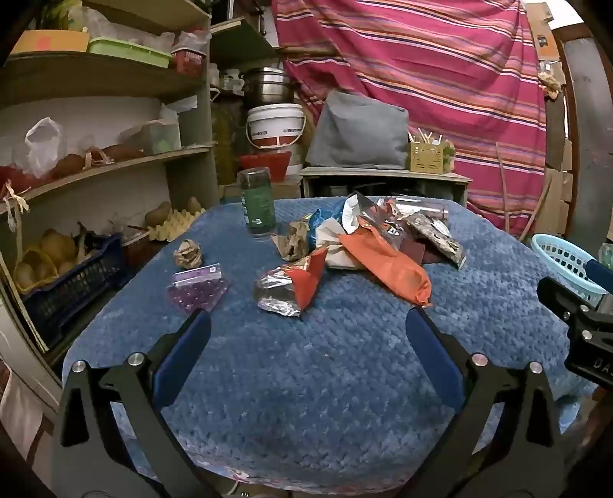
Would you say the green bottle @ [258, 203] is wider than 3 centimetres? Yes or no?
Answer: yes
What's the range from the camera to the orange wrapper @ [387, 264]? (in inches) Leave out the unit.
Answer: 10.6
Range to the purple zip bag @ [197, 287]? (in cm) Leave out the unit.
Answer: 27.3
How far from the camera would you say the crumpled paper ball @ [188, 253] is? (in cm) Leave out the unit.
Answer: 32.3
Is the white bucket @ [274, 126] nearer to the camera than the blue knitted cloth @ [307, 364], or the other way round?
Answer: blue knitted cloth
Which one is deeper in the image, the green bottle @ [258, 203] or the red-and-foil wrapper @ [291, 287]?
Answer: green bottle
